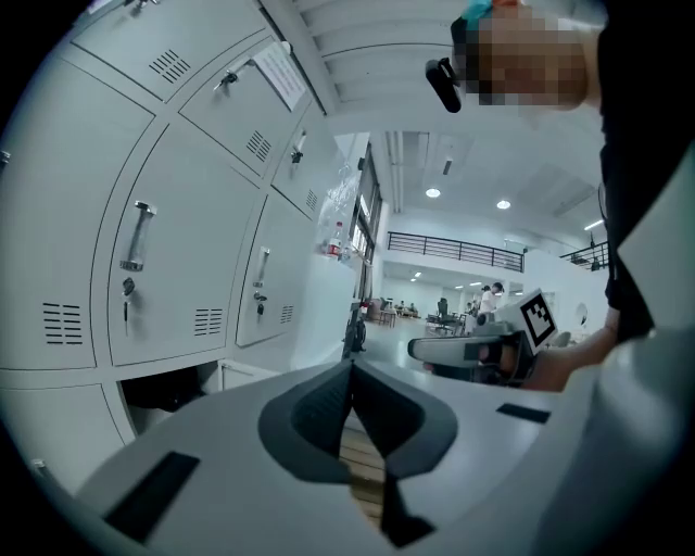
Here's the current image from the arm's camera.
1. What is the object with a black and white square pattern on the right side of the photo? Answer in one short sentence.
It is a printed square marker attached to a hand-held device.
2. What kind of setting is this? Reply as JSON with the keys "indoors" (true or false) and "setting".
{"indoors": true, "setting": "large open room with white walls and an upper level"}
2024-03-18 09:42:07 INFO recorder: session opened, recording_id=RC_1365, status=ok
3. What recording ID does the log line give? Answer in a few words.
RC_1365
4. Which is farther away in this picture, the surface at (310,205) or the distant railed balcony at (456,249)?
the distant railed balcony at (456,249)
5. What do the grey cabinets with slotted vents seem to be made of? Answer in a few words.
Painted metal
